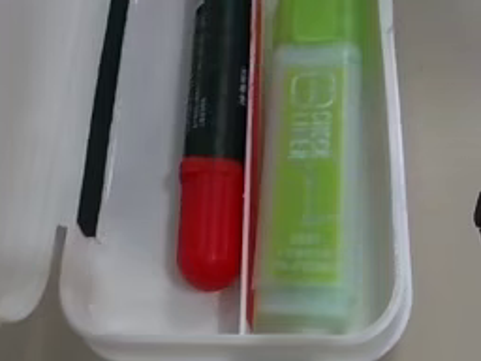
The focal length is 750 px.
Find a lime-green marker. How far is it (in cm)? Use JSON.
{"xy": [312, 143], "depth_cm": 19.7}
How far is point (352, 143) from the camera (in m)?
0.20
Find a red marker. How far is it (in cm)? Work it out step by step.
Position in the image: (217, 98)
Opposite edges: (188, 101), (246, 104)
Size in pixels = √((246 - 188)² + (104 - 101)²) = 58 px
True size ≈ 1.7 cm
Distance = focal length · true size / size in pixels = 750 · 1.7 / 58 = 22.0 cm
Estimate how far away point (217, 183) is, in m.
0.20
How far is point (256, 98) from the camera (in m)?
0.21
